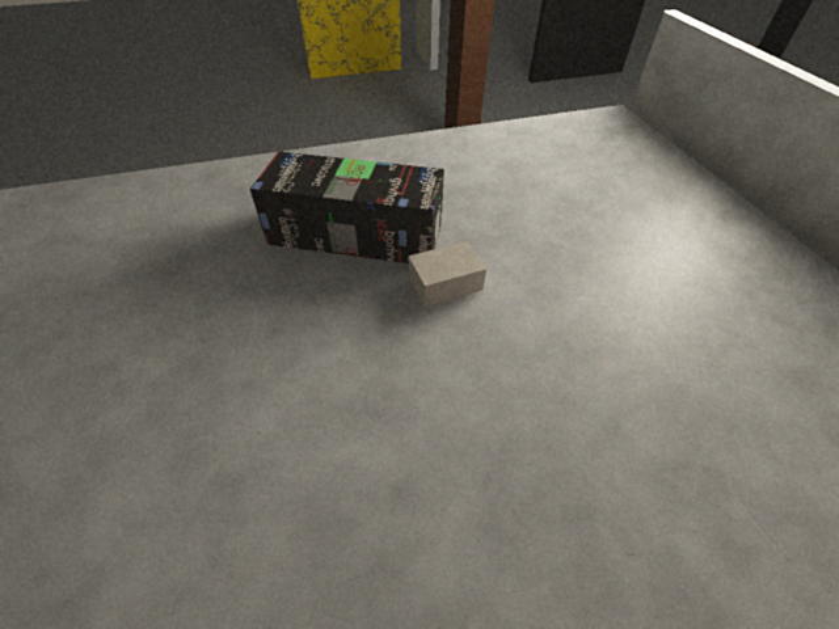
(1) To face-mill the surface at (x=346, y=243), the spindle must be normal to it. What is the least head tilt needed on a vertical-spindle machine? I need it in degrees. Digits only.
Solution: 90
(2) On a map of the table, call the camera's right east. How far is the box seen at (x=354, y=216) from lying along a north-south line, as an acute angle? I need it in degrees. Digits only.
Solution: 80
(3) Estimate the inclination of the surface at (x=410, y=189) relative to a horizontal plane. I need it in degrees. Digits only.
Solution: 0
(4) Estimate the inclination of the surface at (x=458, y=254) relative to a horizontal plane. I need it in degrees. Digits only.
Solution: 0
